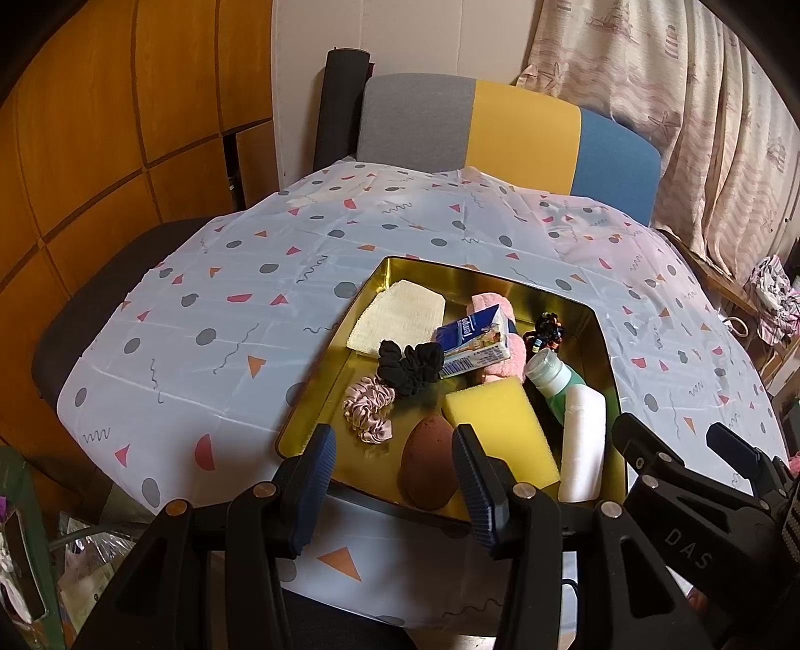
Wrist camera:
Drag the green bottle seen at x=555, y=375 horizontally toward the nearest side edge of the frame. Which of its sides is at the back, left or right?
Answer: Left.
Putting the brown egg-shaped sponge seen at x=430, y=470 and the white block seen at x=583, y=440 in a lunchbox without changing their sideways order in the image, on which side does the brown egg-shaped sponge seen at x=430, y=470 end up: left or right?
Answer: Left.
